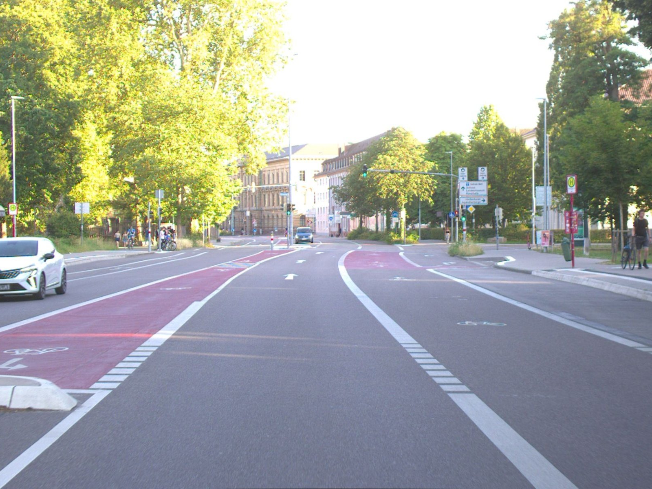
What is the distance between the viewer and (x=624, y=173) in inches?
2110

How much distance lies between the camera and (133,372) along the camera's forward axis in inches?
583

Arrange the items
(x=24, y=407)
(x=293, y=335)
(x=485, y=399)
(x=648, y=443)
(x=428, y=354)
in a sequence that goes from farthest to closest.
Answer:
1. (x=293, y=335)
2. (x=428, y=354)
3. (x=485, y=399)
4. (x=24, y=407)
5. (x=648, y=443)

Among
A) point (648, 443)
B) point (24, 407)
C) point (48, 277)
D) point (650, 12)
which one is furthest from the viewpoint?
point (48, 277)

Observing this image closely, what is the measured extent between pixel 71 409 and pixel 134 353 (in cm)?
562

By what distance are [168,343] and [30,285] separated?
13.6m

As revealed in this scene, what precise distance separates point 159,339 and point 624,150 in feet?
122

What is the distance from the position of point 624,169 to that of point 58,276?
91.9ft

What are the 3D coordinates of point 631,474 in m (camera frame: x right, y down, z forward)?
(1.92, 1.44, 8.80)

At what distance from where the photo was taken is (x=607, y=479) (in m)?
8.73

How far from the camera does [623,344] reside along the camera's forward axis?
19098mm

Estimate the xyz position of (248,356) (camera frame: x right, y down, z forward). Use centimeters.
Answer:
(-93, 133, 1671)

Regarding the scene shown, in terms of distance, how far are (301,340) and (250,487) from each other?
1109cm

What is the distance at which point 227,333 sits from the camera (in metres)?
20.3

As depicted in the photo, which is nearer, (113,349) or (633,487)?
(633,487)

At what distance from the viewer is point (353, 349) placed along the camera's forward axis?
17.9 metres

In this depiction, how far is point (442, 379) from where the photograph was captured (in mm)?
14362

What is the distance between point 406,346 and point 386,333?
2.41m

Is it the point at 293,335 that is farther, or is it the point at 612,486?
the point at 293,335

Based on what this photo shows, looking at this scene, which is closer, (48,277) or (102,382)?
(102,382)

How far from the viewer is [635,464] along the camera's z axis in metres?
9.20

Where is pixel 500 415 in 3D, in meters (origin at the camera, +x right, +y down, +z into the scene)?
(1.45, 1.41, 11.61)

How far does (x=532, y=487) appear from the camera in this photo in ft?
27.2
